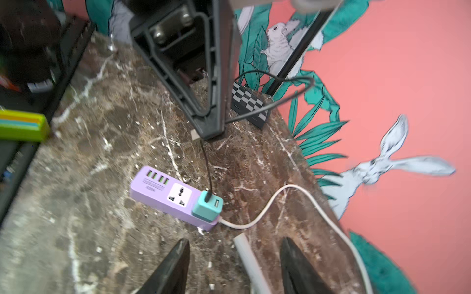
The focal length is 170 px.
Operator: How far is the teal adapter from the fingertips along the camera's axes (x right, y down, z forward)? Express x, y, z in inches as the signed offset from the fingertips to it.
Robot: (-1.6, 1.2, 6.3)
Operator: Measured from the gripper fingertips, where does the purple power strip sit? Use inches and the camera axes x right, y down, z forward, and give x, y, z.
Robot: (-4.7, 0.5, 7.4)
